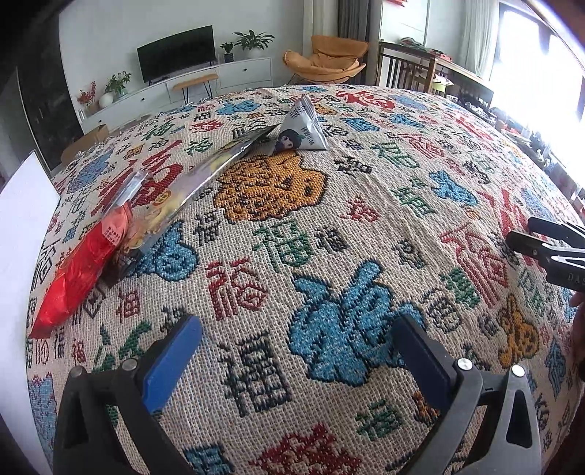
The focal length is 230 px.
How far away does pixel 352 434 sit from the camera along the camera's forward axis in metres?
0.08

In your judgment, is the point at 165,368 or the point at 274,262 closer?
the point at 165,368

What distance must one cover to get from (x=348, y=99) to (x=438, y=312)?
38.4 centimetres

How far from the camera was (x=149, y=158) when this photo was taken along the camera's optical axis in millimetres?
219

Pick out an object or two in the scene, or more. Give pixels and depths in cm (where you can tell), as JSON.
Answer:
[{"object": "orange chair", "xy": [329, 62], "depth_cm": 147.8}, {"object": "TV cabinet", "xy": [190, 88], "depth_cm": 171.9}, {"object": "white board", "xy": [22, 234]}, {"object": "red snack bag", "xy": [82, 270]}, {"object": "patterned tablecloth", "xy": [329, 227], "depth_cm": 14.9}, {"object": "white triangular pouch", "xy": [305, 128], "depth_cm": 19.1}]

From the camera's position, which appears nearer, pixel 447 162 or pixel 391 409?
pixel 391 409

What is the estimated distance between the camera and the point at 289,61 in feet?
4.46

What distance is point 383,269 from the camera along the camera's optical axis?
0.426ft

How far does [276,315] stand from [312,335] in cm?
2.1

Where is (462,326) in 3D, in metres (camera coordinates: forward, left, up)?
(0.103, -0.101, -0.046)

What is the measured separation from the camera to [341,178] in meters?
0.18

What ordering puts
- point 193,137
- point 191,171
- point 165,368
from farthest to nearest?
1. point 193,137
2. point 191,171
3. point 165,368

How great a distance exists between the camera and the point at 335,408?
85 mm

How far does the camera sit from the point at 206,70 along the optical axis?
1664 millimetres

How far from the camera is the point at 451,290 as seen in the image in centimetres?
11.8

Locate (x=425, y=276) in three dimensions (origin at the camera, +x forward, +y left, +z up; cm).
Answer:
(12.6, -8.2, -1.6)

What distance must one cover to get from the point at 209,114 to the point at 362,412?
1.315 feet

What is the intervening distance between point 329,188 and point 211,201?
94mm
